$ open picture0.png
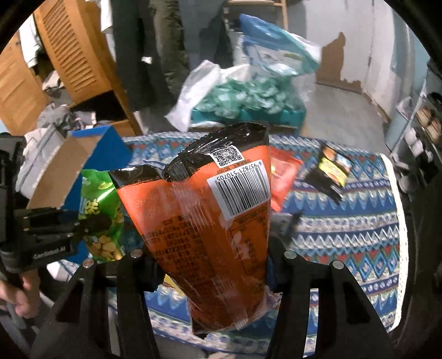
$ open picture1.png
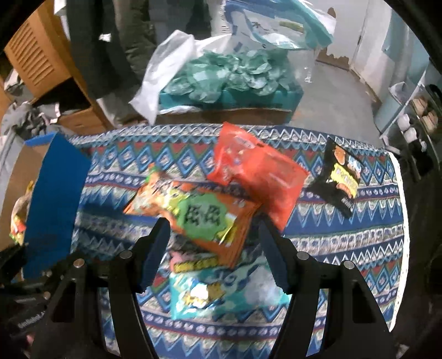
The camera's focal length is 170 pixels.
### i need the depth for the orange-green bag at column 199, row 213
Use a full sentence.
Seen from the camera, the orange-green bag at column 199, row 213 lies at a depth of 7.5 inches.

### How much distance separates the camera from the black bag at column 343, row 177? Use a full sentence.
Measured from the camera, the black bag at column 343, row 177 is 7.8 inches away.

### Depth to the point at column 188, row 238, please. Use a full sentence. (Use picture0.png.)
From the lens, the point at column 188, row 238 is about 2.9 inches away.

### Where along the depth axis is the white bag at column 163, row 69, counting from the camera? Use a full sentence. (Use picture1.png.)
The white bag at column 163, row 69 is at a depth of 13.2 inches.

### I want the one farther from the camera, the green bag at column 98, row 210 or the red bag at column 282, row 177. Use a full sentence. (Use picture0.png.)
Checking the green bag at column 98, row 210 against the red bag at column 282, row 177, the farther from the camera turns out to be the red bag.

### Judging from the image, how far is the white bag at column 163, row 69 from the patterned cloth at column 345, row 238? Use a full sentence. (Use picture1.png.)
The white bag at column 163, row 69 and the patterned cloth at column 345, row 238 sit about 19.8 inches from each other.

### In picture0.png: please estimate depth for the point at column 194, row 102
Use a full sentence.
Along the camera's viewing axis, the point at column 194, row 102 is 18.7 inches out.

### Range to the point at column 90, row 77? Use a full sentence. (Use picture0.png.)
The distance from the camera to the point at column 90, row 77 is 22.3 inches.

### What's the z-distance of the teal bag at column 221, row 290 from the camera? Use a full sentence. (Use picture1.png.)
The teal bag at column 221, row 290 lies at roughly 6.9 inches from the camera.

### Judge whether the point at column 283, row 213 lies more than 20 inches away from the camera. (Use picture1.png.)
Nope

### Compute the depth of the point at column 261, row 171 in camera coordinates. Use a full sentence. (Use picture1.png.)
In camera coordinates, the point at column 261, row 171 has a depth of 8.4 inches.

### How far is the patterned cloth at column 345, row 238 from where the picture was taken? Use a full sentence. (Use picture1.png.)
The distance between the camera and the patterned cloth at column 345, row 238 comes out to 7.7 inches.

